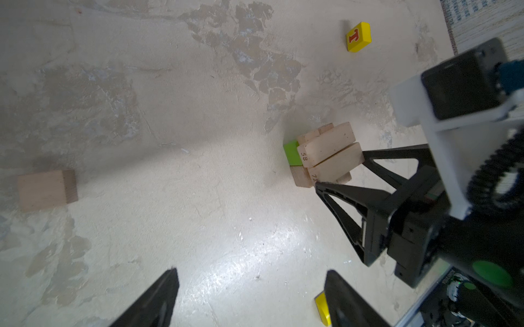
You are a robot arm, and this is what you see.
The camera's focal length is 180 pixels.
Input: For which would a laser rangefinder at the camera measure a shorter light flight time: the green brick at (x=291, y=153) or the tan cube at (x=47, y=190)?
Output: the tan cube
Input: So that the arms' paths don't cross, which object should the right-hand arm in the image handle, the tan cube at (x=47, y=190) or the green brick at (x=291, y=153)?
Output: the green brick
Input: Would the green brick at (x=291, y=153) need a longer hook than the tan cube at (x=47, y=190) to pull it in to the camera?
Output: yes
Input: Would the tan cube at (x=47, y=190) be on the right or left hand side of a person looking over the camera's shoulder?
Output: left
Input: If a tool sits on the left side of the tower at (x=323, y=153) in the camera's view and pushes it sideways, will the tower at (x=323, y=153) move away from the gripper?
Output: yes
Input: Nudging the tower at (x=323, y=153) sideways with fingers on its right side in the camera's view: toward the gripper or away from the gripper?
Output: toward the gripper
